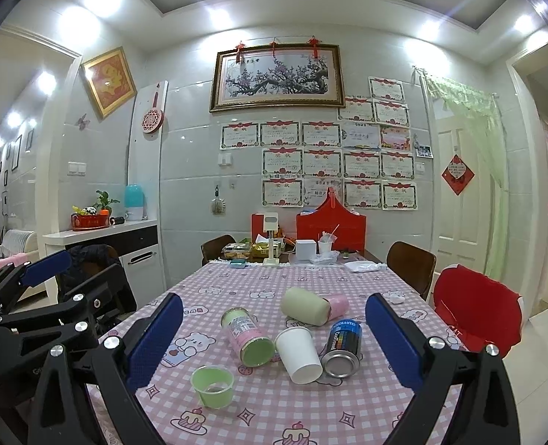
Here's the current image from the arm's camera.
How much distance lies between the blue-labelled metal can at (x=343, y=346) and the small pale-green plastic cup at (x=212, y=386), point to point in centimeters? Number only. 22.2
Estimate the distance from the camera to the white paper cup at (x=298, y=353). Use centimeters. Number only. 31.9
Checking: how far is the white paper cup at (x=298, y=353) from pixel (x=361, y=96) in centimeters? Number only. 163.2
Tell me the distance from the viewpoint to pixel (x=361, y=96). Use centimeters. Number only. 136.4
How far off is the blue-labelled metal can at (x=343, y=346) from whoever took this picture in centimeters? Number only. 31.6
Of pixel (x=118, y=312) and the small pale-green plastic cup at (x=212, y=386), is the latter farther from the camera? No
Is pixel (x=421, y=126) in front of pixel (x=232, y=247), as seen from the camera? No
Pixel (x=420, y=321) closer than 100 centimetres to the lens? Yes
